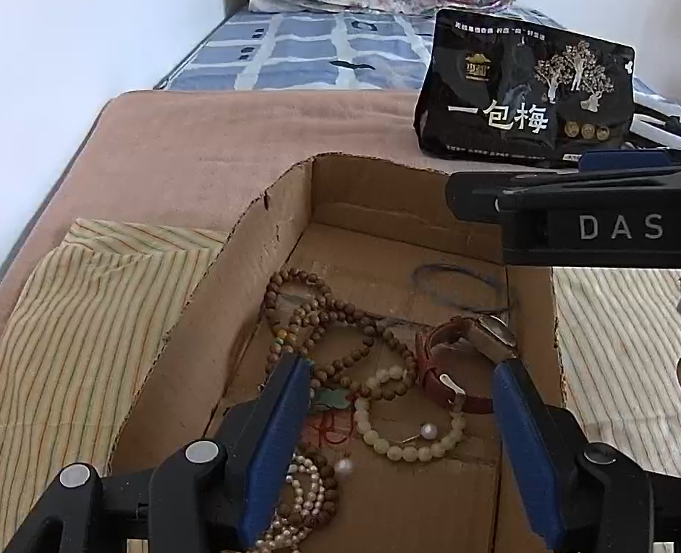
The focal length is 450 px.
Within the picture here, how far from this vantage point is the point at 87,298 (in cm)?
28.2

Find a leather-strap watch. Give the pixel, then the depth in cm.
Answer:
[470,345], 26.0 cm

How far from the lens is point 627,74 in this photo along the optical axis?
0.375m

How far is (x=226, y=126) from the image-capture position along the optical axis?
470 millimetres

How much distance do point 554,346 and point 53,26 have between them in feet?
1.715

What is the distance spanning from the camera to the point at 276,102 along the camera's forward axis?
513mm

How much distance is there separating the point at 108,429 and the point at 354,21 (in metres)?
0.964

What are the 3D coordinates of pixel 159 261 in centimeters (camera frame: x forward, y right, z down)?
(30.8, -13.3, -0.9)

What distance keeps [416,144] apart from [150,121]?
1.011ft

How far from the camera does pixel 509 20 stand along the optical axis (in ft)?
1.181

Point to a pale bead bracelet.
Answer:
(406, 444)

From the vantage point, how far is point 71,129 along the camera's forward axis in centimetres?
41.8

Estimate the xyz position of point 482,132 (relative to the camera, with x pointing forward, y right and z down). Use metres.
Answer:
(0.412, 0.139, -0.143)

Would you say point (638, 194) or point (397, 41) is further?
point (397, 41)

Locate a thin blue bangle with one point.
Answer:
(456, 281)

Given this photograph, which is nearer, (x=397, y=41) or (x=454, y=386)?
(x=454, y=386)

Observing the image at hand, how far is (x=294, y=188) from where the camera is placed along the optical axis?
0.982 feet

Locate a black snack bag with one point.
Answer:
(527, 100)

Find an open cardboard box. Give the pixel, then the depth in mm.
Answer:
[278,232], 292 mm

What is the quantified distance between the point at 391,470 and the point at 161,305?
0.177 metres

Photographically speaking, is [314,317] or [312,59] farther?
[312,59]

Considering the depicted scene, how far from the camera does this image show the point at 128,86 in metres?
0.547
